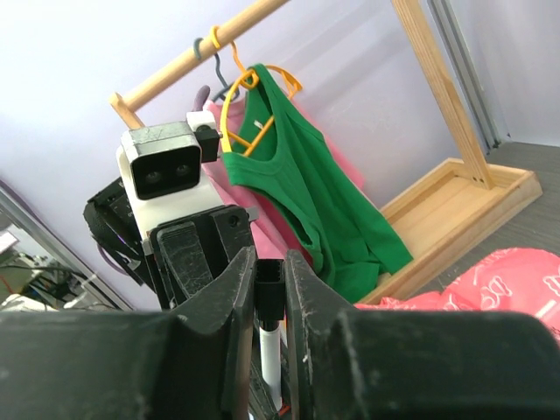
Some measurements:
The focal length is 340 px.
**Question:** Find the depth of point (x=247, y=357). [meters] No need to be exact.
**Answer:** 0.10 m

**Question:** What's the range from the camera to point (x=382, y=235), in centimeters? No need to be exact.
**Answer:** 70 cm

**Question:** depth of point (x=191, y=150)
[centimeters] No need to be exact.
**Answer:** 20 cm

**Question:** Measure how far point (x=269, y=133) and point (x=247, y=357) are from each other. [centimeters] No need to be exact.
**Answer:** 52 cm

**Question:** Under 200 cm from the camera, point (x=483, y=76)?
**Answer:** yes

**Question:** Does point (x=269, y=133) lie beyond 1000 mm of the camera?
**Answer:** no

